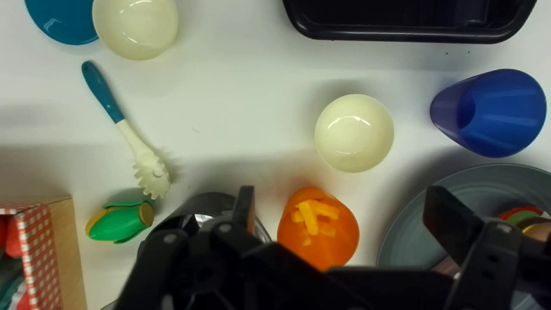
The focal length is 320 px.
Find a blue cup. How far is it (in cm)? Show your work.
Pixel: (503, 113)
Opposite edges: (477, 75), (505, 157)
Apparent size = √((505 - 477)² + (157 - 75)²) = 87 px
Actual size ≈ 7.7 cm
Distance from the camera = focal length × actual size / apparent size = 320 × 7.7 / 87 = 28.3 cm
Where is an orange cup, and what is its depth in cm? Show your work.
Pixel: (333, 249)
Opposite edges: (285, 206), (354, 252)
Apparent size = √((354 - 285)² + (252 - 206)²) = 83 px
Actual size ≈ 8.0 cm
Distance from the camera = focal length × actual size / apparent size = 320 × 8.0 / 83 = 30.8 cm
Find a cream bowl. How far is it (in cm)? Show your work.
Pixel: (354, 133)
Opposite edges: (314, 133), (394, 133)
Apparent size = 394 - 314 = 80 px
Actual size ≈ 8.0 cm
Distance from the camera = focal length × actual size / apparent size = 320 × 8.0 / 80 = 32.0 cm
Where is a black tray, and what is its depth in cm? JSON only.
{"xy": [400, 34], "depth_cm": 30.5}
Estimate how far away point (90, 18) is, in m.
0.328
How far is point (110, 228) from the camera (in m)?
0.339
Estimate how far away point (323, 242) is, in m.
0.303
